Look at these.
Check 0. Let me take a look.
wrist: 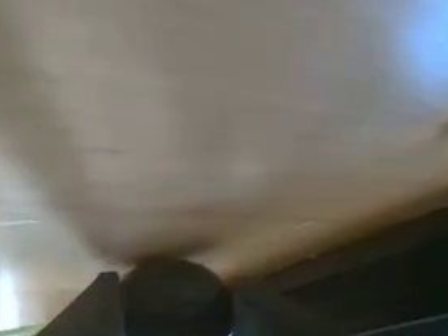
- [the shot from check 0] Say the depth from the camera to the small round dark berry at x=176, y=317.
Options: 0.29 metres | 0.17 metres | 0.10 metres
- 0.10 metres
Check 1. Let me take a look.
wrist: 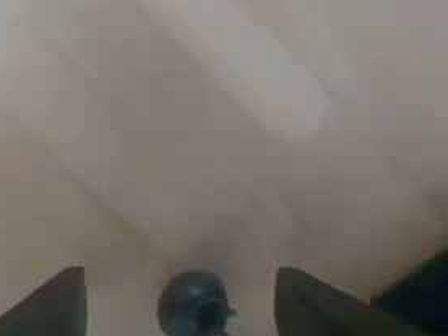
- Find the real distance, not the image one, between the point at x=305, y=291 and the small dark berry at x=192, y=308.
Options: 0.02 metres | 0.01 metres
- 0.02 metres
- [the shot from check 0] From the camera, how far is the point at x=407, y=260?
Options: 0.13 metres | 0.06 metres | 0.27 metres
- 0.13 metres
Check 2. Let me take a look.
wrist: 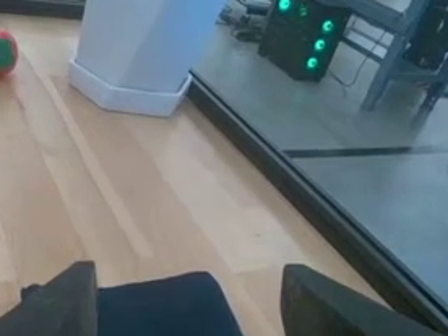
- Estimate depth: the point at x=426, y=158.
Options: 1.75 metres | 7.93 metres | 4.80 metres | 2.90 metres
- 2.90 metres
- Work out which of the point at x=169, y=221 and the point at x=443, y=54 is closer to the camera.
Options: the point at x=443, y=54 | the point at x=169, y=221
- the point at x=169, y=221
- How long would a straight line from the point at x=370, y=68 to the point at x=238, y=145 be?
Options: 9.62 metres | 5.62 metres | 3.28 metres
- 3.28 metres
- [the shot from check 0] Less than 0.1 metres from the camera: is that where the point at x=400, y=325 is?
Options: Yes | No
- No
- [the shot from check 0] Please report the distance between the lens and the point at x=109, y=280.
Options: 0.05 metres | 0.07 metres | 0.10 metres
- 0.10 metres
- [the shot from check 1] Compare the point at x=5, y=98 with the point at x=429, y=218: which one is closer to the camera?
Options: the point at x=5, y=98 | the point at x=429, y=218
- the point at x=5, y=98
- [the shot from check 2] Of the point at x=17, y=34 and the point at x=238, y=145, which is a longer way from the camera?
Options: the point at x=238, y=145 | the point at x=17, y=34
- the point at x=17, y=34
